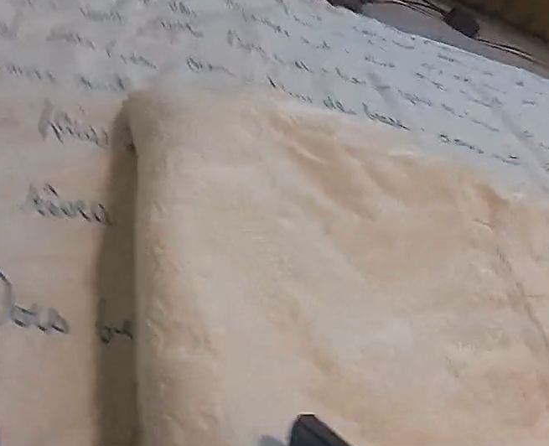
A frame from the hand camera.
[INFO] the surface at (237, 345) distance from viewpoint: 0.18 meters
[INFO] the surface at (496, 299) observed depth: 0.28 meters
[INFO] the surface at (354, 37) to the surface at (33, 342) straight line: 0.55 meters
